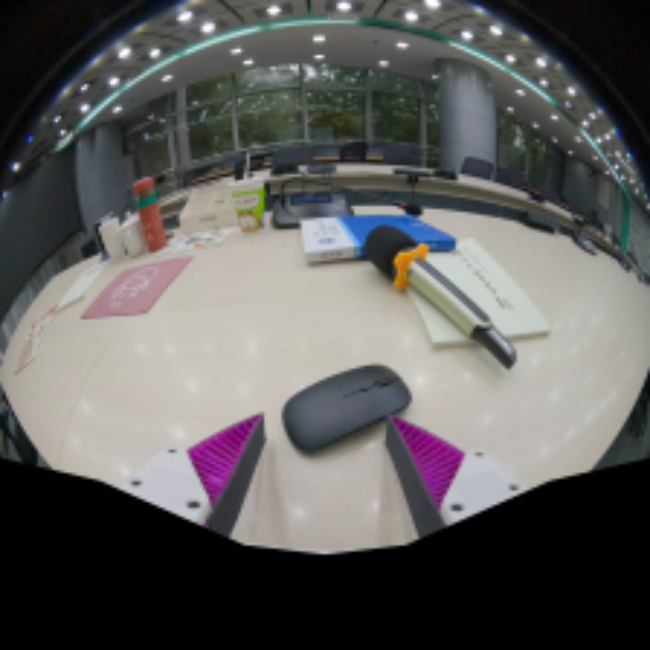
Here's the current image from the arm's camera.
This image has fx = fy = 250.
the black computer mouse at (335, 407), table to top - 0.9 in
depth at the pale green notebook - 15.5 in
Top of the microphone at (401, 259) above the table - 2.8 in
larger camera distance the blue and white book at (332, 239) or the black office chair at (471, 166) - The black office chair
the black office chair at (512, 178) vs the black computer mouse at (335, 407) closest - The black computer mouse
